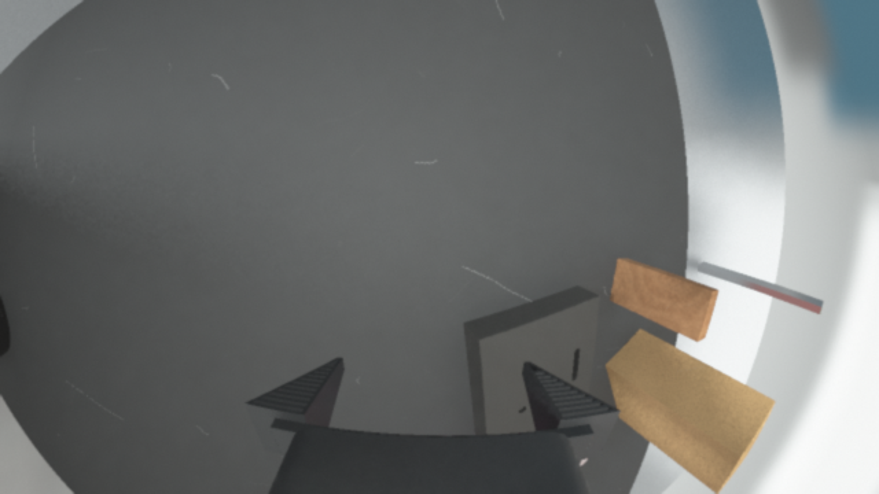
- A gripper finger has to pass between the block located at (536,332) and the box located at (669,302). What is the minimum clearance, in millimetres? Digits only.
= 40
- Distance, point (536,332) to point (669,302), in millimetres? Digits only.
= 109
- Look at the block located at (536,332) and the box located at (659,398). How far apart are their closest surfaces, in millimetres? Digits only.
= 45
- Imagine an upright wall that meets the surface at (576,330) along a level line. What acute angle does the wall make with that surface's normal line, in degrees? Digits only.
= 0
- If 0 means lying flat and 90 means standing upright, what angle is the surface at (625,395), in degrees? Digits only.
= 90
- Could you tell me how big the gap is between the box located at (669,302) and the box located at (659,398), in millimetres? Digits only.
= 63
